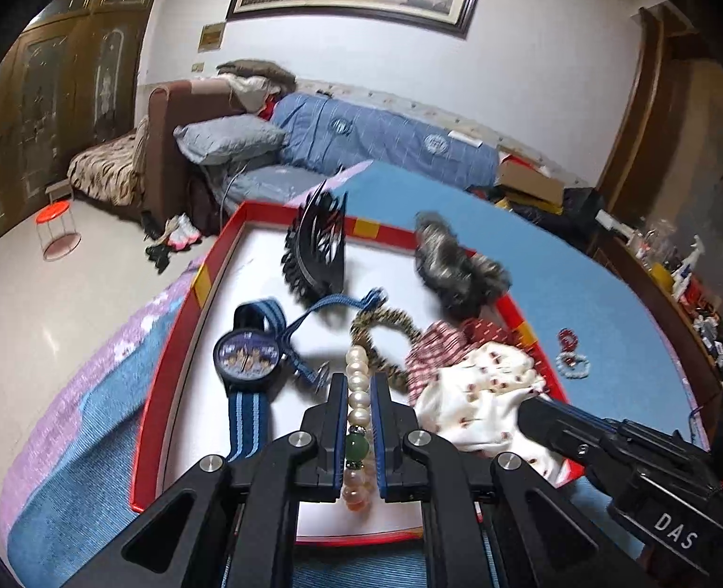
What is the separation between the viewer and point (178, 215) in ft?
4.81

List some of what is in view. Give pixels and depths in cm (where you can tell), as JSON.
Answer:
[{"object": "red tray", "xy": [173, 331], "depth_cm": 12.6}, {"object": "pearl bracelet", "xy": [357, 372]}]

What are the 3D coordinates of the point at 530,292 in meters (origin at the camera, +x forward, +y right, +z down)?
(0.351, 0.232, -0.005)

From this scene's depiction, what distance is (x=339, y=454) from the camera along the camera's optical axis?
7.2cm

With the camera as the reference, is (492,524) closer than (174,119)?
Yes

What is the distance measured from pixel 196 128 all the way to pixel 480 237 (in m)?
1.50

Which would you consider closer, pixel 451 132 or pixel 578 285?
pixel 578 285

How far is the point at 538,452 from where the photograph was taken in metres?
0.10

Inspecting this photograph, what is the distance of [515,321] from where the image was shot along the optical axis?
9.61 inches

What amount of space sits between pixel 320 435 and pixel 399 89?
2.05 meters

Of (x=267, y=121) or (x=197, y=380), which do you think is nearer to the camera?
(x=197, y=380)

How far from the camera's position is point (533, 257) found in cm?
46.3

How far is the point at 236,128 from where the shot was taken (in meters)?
1.31

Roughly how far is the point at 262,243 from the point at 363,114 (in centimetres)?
167.5

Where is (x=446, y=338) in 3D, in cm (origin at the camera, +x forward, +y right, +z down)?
(16.9, 5.1, 2.7)

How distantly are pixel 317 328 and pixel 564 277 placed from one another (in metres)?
0.49

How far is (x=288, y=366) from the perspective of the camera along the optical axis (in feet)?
0.53

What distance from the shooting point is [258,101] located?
154.3 centimetres
